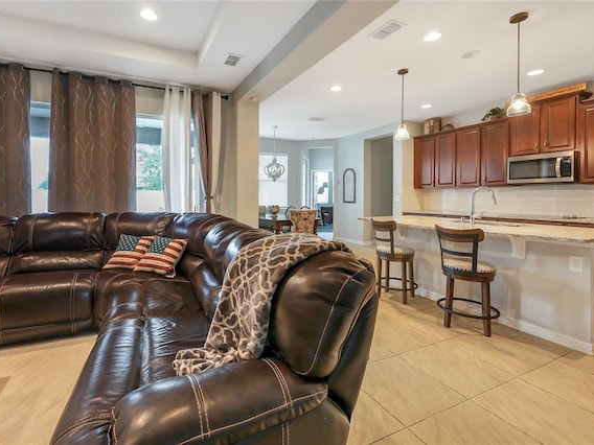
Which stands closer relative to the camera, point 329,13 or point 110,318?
point 110,318

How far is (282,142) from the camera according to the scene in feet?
29.4

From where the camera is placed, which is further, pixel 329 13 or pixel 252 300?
pixel 329 13

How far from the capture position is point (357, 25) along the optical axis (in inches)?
97.7

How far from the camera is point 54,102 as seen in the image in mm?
3668

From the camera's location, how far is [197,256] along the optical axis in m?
2.83

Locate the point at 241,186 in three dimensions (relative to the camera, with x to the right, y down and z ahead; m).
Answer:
(-0.77, -0.49, 4.45)

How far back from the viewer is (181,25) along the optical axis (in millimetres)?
3169

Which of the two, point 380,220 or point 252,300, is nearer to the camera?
point 252,300

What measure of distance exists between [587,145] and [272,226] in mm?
4520

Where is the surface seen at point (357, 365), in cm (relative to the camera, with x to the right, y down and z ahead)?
(20, 46, 107)

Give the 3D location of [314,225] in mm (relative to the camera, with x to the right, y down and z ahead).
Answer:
(323, 49, 6230)

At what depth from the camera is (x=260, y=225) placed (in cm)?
625

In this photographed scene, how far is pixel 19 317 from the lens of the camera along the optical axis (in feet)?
7.77

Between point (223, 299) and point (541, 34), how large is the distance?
3.74 metres

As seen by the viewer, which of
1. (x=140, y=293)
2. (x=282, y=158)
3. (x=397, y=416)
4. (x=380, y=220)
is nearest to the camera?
(x=397, y=416)

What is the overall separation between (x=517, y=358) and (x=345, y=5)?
2754mm

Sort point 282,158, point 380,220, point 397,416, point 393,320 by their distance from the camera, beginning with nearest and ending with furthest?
point 397,416 → point 393,320 → point 380,220 → point 282,158

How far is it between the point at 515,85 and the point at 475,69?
956 mm

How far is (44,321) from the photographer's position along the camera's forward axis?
245cm

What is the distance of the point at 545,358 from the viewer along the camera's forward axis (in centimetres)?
236

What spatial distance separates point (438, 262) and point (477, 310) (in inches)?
24.0

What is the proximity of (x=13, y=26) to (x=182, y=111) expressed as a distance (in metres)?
1.75
